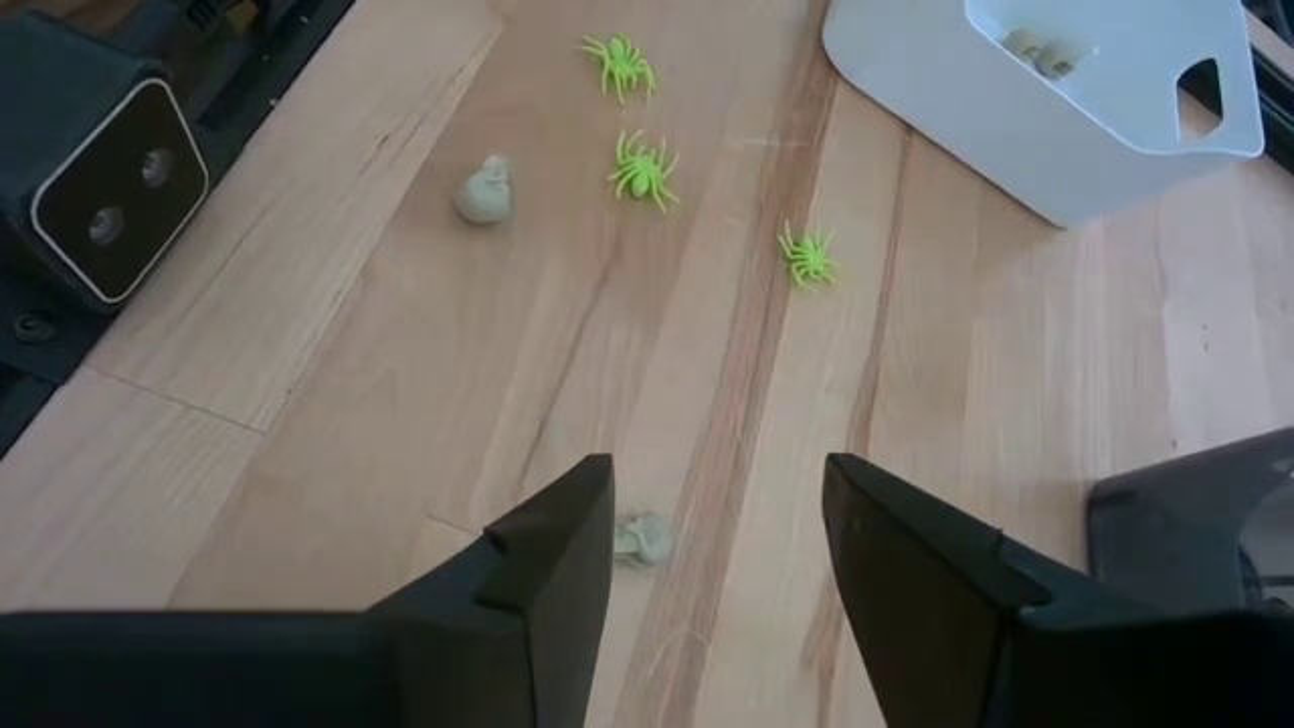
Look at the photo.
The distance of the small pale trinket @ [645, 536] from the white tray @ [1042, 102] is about 10 inches.
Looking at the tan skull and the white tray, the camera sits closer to the tan skull.
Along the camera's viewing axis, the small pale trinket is 8 inches out.
